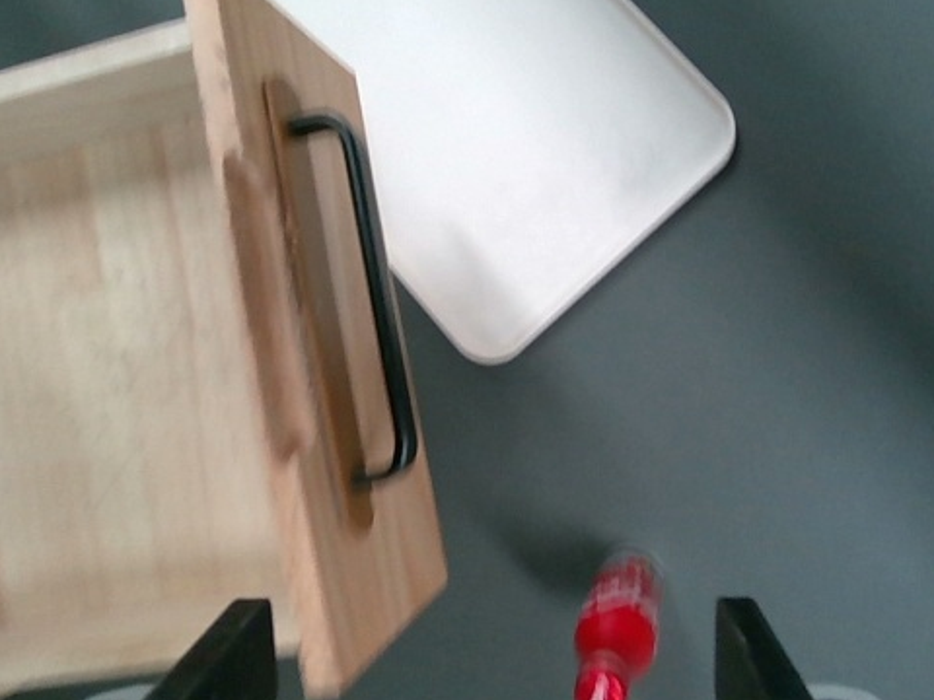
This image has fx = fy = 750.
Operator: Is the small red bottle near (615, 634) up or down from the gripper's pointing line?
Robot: Shift down.
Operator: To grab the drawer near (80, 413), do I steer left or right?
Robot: I'm going with left.
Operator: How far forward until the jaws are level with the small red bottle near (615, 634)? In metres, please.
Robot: That'd be 0.272 metres.
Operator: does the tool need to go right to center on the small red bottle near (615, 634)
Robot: Yes
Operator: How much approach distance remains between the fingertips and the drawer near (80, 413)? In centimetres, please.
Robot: 27.2 centimetres forward.
